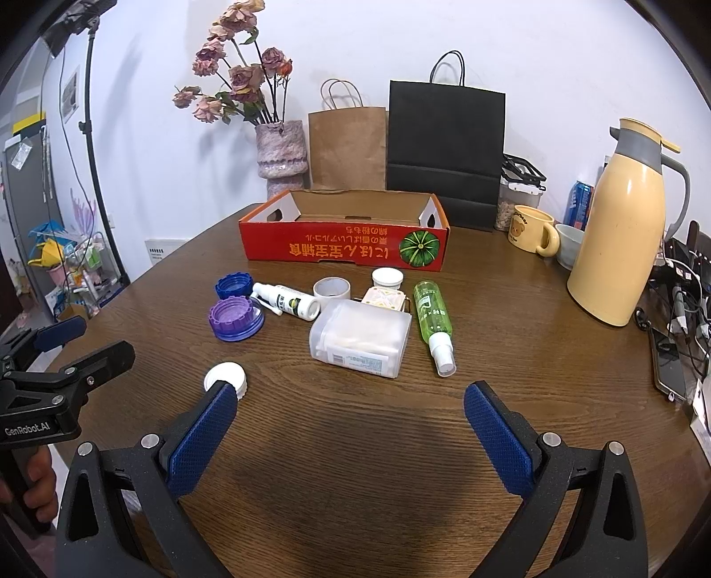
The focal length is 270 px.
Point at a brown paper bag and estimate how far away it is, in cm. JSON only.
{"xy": [346, 139], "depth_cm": 56.8}
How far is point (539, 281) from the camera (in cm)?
37.4
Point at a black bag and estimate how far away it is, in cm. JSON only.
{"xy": [445, 131], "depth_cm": 46.0}
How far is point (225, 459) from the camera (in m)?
0.172
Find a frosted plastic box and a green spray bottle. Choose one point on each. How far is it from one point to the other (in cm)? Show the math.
Frosted plastic box: pixel (356, 336), depth ≈ 23.2 cm
Green spray bottle: pixel (435, 326), depth ≈ 25.8 cm
Gap across the image ≈ 7.8 cm
Depth gap = 25.8 − 23.2 = 2.6 cm
Distance = √(gap across the image² + depth gap²) = √(7.8² + 2.6²) = 8.2 cm
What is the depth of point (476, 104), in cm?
40.5
